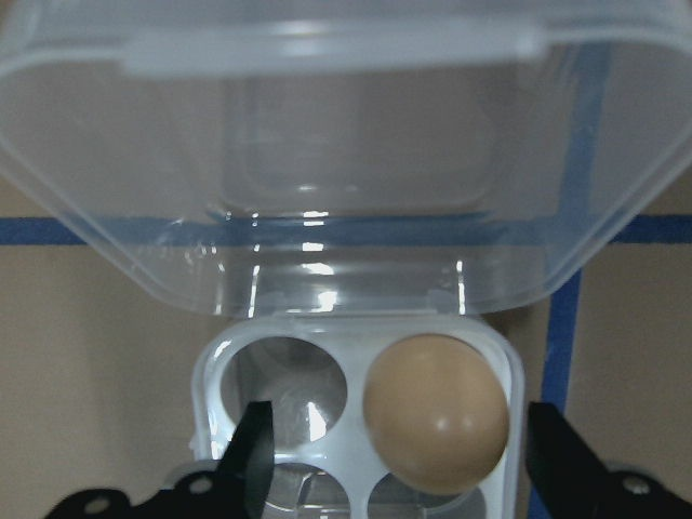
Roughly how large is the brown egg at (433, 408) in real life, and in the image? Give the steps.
Actual span ≈ 4.3 cm
Edges: (403, 341), (470, 488)
Span in pixels = sqrt((470 - 403)^2 + (488 - 341)^2) = 162 px
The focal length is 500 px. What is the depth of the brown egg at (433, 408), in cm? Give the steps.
Depth = focal length * actual span / span in pixels = 500 * 4.3 / 162 = 13.3 cm
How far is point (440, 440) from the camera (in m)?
0.129
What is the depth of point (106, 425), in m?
0.196
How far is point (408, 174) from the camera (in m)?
0.167
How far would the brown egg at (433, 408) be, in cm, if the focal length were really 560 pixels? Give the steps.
Depth = focal length * actual span / span in pixels = 560 * 4.3 / 162 = 14.9 cm
